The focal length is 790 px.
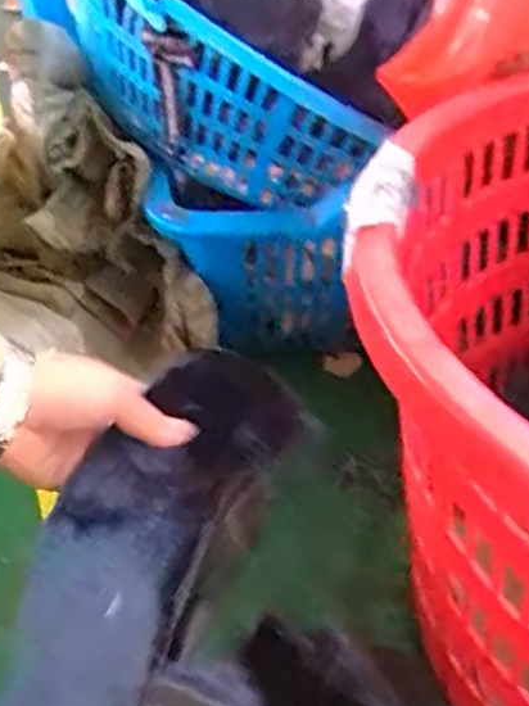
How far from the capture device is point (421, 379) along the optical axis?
288 millimetres

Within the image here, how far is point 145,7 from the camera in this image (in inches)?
24.19

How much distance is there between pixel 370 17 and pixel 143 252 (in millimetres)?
305

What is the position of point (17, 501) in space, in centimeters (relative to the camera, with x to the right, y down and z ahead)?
(-20.1, 12.0, 63.1)

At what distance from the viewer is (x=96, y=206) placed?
29.34 inches

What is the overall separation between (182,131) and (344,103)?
0.165 m

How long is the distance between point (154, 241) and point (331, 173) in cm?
16.5

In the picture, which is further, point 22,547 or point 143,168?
point 143,168

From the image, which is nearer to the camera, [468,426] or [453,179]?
[468,426]

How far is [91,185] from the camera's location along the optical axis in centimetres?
74.1

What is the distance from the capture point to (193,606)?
1.193ft

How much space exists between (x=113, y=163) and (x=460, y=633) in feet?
1.679

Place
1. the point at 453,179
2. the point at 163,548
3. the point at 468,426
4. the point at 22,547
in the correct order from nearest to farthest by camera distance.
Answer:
the point at 468,426 < the point at 163,548 < the point at 453,179 < the point at 22,547

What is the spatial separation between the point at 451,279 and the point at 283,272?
0.190 meters

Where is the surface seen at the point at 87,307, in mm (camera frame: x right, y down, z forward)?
(-169, -43, 752)

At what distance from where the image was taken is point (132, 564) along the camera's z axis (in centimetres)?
37.8

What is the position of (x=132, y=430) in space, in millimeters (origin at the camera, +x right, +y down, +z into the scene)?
(-69, 40, 406)

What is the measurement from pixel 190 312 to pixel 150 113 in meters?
0.175

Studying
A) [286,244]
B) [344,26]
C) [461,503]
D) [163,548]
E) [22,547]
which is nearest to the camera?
[461,503]

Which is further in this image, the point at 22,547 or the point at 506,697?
the point at 22,547

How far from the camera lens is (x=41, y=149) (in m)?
0.703

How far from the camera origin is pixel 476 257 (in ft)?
1.782

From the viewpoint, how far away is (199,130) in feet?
2.220
